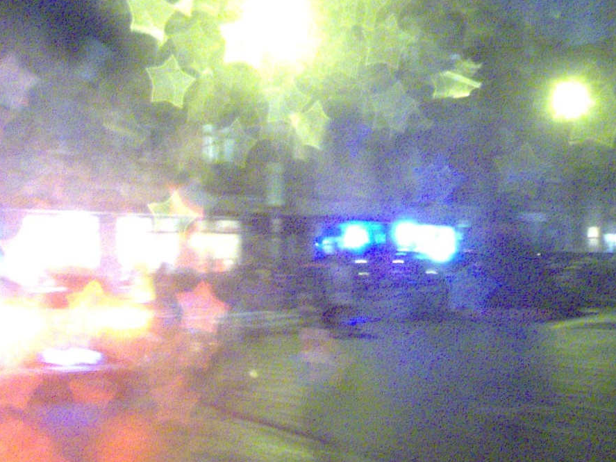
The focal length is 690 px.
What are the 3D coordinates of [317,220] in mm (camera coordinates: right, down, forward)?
(389, -500, 35007)

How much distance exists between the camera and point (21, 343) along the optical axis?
20.9ft

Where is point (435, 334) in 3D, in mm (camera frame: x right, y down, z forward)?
(2436, 1953, 13764)

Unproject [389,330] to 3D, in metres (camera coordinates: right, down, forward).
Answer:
(1.77, 2.17, 15.80)

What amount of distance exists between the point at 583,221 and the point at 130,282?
147 ft

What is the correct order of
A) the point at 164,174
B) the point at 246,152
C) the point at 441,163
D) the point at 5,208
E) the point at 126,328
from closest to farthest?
the point at 126,328, the point at 5,208, the point at 164,174, the point at 246,152, the point at 441,163

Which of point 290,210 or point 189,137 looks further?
point 290,210

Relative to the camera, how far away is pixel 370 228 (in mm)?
36746

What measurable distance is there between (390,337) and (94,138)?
52.0 feet

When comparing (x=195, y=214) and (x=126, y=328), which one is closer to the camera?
(x=126, y=328)

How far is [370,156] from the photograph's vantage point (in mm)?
39117

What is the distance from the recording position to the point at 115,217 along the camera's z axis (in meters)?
24.5

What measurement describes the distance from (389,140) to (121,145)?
1821 centimetres

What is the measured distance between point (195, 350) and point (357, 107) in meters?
27.9

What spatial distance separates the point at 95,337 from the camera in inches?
263

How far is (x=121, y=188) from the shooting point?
26.0 m

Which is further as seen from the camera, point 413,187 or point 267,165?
point 413,187

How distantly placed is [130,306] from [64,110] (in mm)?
19561

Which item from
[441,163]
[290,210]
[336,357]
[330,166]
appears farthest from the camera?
[441,163]

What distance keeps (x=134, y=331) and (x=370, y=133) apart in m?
32.9

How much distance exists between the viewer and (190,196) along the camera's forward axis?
94.3 ft

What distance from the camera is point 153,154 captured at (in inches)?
1110

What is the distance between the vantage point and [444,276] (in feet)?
106
